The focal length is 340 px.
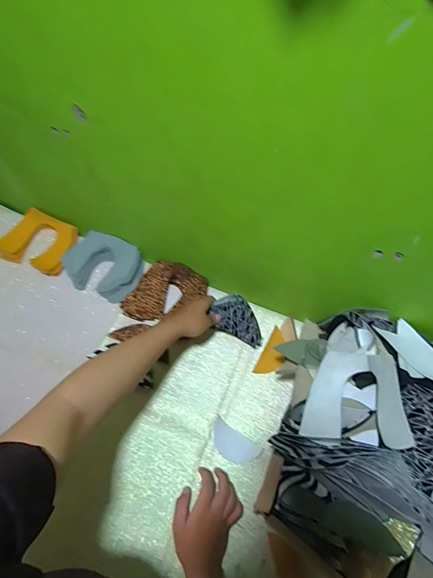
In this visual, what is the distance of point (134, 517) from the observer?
1.716 feet

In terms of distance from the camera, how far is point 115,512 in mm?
523

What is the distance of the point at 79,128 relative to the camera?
0.497 meters

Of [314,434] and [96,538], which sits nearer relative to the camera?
[314,434]

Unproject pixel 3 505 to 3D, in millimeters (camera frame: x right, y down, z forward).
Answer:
(-155, 157, 244)

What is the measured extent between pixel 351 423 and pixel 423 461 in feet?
0.363

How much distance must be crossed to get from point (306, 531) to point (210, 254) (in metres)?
0.480

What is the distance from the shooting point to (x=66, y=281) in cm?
70.6

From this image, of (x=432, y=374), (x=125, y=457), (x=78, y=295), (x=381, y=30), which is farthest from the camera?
(x=78, y=295)

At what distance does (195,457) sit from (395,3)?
0.614m

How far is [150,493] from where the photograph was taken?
54.0 cm

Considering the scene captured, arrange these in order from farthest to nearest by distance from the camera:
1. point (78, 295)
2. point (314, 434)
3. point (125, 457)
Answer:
point (78, 295) → point (125, 457) → point (314, 434)

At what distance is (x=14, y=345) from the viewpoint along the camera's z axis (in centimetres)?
64.8

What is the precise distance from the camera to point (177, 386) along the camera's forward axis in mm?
623

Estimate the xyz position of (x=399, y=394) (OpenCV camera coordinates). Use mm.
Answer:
(258, 148, 472)

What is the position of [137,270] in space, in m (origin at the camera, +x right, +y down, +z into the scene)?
(-0.169, -0.040, 0.714)

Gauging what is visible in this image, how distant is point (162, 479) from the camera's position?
550 mm

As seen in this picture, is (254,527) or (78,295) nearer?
(254,527)

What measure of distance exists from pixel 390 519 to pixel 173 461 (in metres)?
0.324

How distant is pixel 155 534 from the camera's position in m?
0.514

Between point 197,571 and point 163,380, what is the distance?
0.286 metres

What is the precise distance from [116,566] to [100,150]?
61.9 centimetres

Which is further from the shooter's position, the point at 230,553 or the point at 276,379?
the point at 276,379
